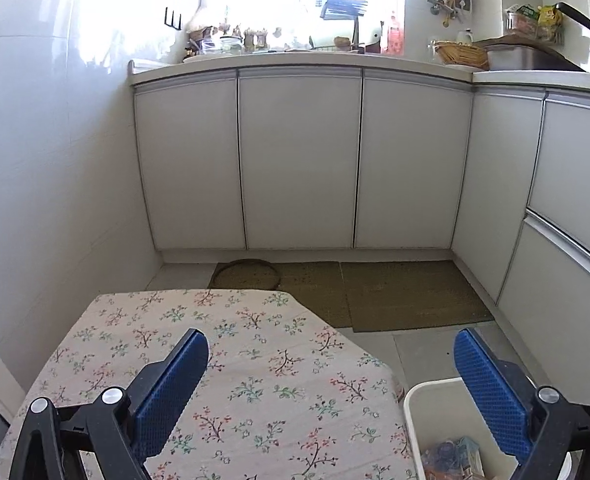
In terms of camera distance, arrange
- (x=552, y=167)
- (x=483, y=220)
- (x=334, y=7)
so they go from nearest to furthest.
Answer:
(x=552, y=167) → (x=483, y=220) → (x=334, y=7)

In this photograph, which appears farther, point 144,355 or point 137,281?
point 137,281

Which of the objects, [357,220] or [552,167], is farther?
[357,220]

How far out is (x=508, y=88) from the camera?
0.64 m

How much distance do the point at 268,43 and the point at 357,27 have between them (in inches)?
18.74

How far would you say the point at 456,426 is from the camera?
412 mm

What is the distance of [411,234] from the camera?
1.10m

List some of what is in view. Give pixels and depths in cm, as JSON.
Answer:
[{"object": "countertop", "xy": [531, 78], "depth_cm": 50.5}, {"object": "floral tablecloth", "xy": [244, 399], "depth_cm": 37.7}, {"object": "bin", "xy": [419, 399], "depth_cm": 37.1}]

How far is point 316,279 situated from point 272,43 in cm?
118.7

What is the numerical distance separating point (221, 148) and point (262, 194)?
0.710ft

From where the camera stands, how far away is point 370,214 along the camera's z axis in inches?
42.00

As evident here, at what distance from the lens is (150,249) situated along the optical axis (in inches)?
44.61

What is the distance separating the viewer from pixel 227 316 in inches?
20.67

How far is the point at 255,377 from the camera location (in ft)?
1.35

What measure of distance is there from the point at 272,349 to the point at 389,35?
1.53 metres

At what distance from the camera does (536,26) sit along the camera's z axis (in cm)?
75.6

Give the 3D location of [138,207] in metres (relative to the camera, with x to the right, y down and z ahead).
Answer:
(-0.592, -0.124, 1.029)

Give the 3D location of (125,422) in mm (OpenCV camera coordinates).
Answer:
(-48, 48, 62)
